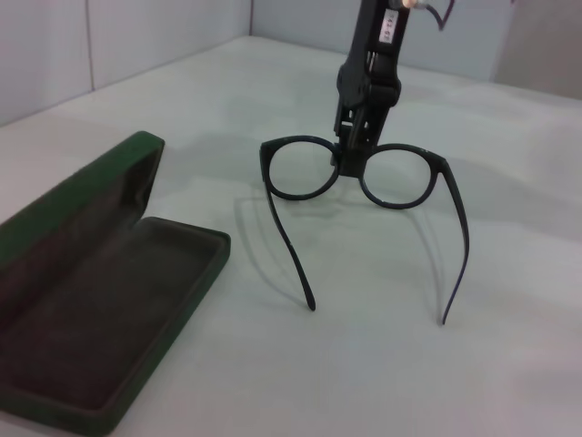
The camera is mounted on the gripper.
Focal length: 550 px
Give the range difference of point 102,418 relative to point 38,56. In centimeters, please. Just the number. -26.6
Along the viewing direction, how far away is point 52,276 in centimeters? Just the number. 28.6
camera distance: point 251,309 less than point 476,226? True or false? true
